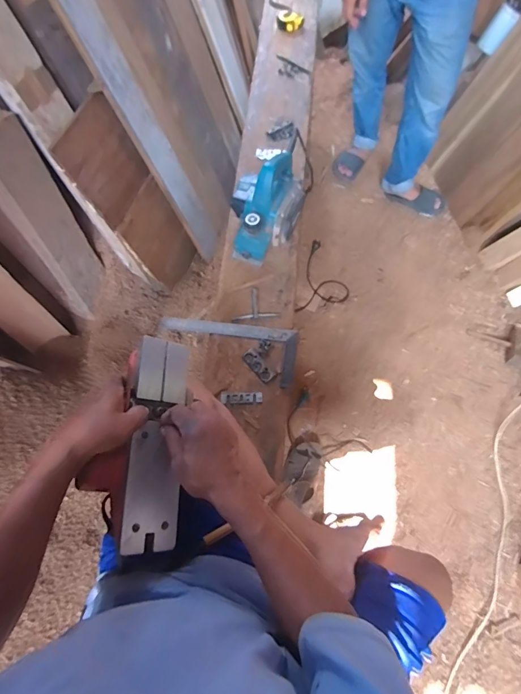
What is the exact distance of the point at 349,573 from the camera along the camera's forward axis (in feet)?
2.115

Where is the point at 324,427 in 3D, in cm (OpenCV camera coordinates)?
(22.3, 28.1, 139.7)

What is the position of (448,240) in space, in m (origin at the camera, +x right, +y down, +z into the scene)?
(0.782, -0.443, 1.657)

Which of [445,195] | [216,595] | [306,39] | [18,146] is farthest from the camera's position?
[445,195]

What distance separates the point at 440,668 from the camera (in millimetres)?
1137

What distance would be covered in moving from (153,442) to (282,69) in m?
1.169

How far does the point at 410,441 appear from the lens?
1357 mm

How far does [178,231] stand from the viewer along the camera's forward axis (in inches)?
53.13

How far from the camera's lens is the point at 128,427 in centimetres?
49.6

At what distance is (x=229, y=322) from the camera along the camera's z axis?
87.2cm

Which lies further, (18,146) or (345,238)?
(345,238)

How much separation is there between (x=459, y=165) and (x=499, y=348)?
0.797 m

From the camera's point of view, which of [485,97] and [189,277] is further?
[485,97]

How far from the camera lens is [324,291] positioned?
5.230 ft

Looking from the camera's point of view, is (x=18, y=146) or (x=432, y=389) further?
(x=432, y=389)

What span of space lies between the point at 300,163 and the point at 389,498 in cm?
106.3

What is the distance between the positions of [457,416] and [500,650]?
667 millimetres

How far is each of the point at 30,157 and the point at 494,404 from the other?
1.556m

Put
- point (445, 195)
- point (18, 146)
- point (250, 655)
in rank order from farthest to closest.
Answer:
1. point (445, 195)
2. point (18, 146)
3. point (250, 655)

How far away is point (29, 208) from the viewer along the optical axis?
101.4 centimetres

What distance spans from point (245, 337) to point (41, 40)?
2.809 feet

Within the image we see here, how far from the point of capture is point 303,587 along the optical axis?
1.421 ft

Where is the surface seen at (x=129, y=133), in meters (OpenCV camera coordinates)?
(-0.372, -0.607, 1.137)
